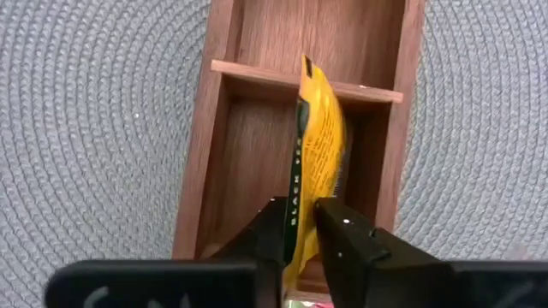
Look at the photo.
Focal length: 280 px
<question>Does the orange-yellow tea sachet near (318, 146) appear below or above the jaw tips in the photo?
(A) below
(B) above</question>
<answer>B</answer>
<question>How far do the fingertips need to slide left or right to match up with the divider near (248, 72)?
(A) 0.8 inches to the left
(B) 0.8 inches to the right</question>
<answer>A</answer>
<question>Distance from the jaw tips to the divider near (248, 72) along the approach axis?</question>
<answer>0.7 inches</answer>
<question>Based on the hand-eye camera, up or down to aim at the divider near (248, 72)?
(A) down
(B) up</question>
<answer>B</answer>
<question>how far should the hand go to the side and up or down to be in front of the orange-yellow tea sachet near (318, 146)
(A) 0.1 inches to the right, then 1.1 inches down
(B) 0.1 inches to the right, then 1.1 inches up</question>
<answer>B</answer>
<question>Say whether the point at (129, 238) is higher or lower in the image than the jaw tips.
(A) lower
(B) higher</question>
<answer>A</answer>
